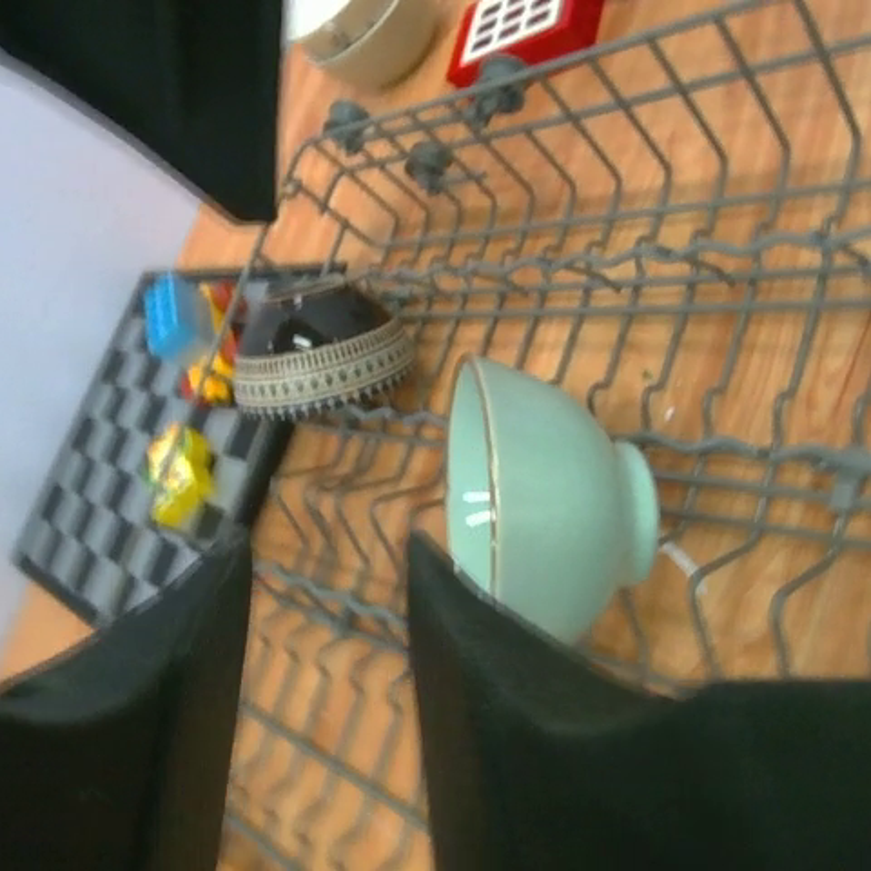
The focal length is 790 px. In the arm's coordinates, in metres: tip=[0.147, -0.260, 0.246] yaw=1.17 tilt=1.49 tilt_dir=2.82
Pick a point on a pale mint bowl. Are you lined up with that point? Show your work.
Pale mint bowl: at (554, 494)
Where the gripper would land if lowered straight down: (762, 747)
Offset right in the image ≈ -0.004 m
Offset up in the image ≈ 0.055 m
Image right, in the arm's axes = (cos(yaw), sin(yaw)) = (cos(1.17), sin(1.17)) = (0.390, 0.921)
Image up, in the arm's axes = (-sin(yaw), cos(yaw)) = (-0.921, 0.390)
Move = offset right × image right + offset up × image up = -0.004 × (0.390, 0.921) + 0.055 × (-0.921, 0.390) = (-0.052, 0.018) m
Target = tip + move = (0.147, -0.260) + (-0.052, 0.018) = (0.095, -0.242) m
Length of the move = √((-0.052)² + 0.018²) = 0.055 m
Lined up (within 0.02 m)? 0.055 ≥ 0.02, so no
